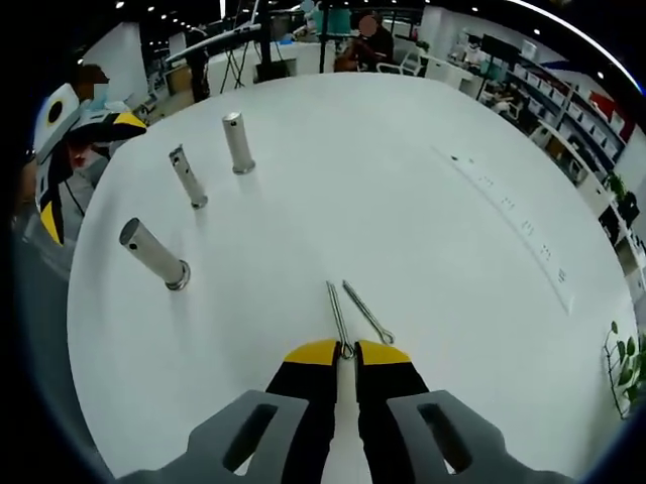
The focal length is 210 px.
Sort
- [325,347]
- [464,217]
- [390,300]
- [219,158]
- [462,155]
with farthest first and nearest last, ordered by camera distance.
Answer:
1. [462,155]
2. [219,158]
3. [464,217]
4. [390,300]
5. [325,347]

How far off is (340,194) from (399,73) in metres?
2.282

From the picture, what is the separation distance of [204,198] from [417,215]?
7.81 inches

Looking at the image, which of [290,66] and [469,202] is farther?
[290,66]

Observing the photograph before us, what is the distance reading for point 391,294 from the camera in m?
0.141

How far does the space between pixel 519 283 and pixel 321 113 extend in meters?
0.344

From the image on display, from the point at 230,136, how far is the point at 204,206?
0.070 meters

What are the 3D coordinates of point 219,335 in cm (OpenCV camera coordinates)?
(-7.7, 5.9, 11.7)

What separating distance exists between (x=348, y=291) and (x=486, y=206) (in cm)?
19.2

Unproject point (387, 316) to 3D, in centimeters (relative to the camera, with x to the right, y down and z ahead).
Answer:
(3.3, 4.6, 13.3)

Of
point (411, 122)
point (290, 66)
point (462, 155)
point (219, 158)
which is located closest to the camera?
point (219, 158)

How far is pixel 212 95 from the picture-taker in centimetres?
130.0

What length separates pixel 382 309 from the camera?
13.5cm

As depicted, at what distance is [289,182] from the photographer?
19.4 cm

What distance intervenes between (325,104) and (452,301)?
0.350 meters

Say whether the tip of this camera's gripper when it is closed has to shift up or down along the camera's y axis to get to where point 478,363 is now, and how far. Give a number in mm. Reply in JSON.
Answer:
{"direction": "down", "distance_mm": 24}

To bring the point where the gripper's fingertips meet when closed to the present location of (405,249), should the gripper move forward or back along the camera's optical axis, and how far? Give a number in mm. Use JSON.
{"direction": "forward", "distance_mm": 36}

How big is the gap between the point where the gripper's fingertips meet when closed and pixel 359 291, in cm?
3.7

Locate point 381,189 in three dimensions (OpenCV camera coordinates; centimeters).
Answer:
(4.2, -5.5, 19.6)

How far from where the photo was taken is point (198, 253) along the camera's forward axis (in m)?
0.147

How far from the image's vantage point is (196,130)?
0.862ft

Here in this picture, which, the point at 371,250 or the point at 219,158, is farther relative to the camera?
the point at 219,158

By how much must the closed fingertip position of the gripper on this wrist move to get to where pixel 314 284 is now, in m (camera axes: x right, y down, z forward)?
(-0.019, -0.036, 0.016)

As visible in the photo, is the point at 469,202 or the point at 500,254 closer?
the point at 500,254

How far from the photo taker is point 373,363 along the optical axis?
0.272ft

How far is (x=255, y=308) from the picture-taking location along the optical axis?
130 millimetres

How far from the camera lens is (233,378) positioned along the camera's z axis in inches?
4.06
